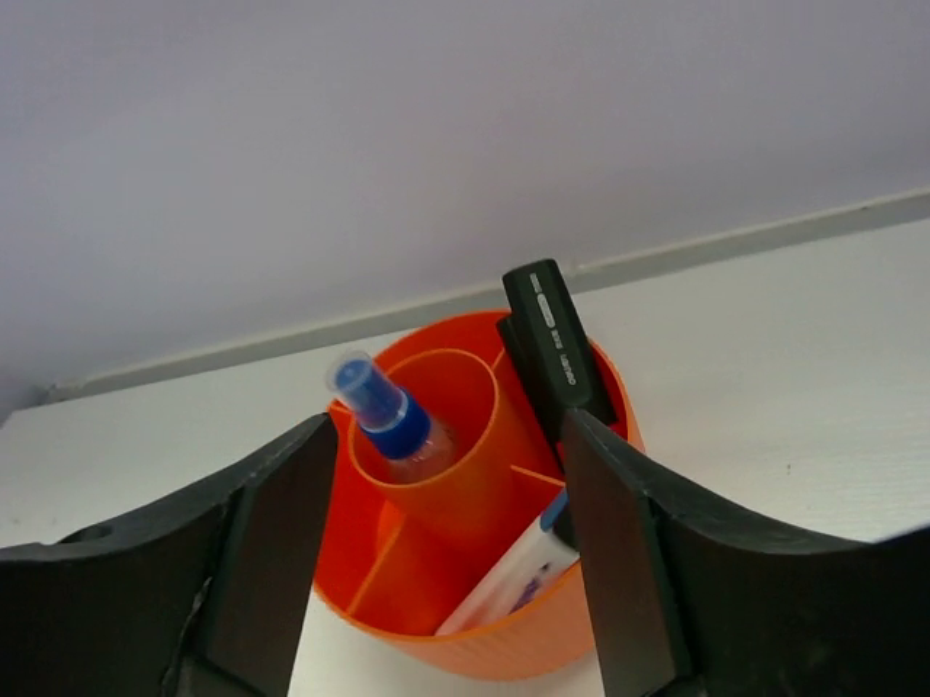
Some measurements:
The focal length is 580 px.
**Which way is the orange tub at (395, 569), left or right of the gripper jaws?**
Left.

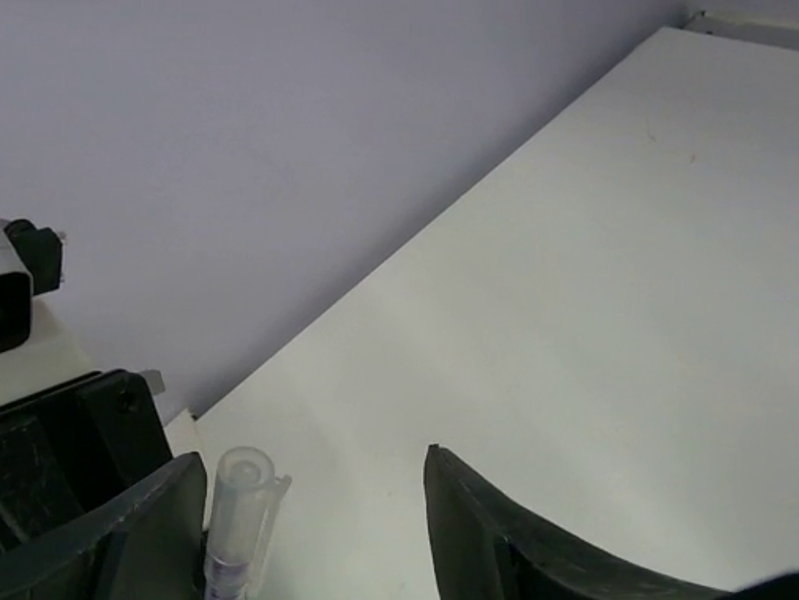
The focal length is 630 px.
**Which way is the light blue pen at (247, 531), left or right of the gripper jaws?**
Left.

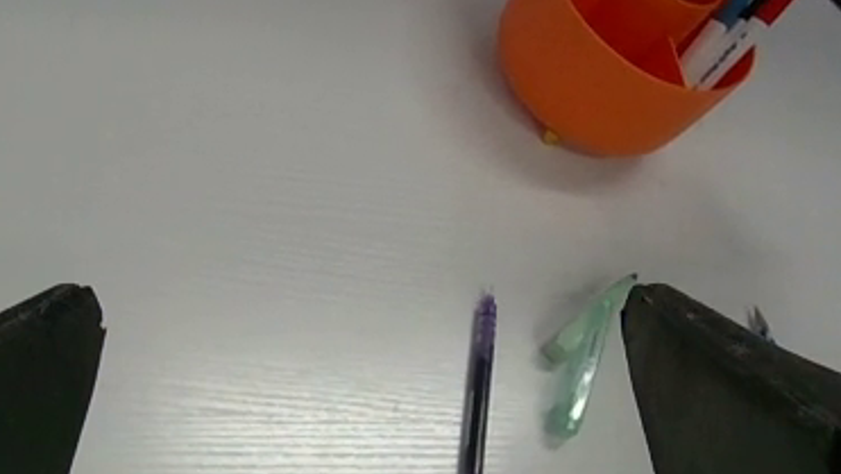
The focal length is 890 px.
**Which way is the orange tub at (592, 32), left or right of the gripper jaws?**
Right.

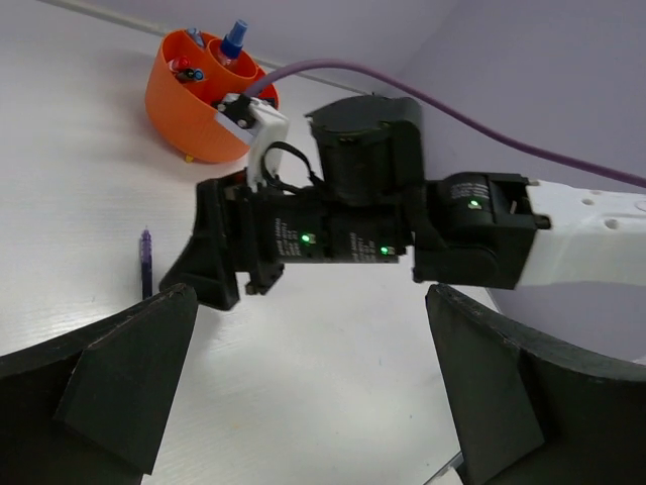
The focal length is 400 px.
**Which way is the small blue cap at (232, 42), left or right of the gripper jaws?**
Left.

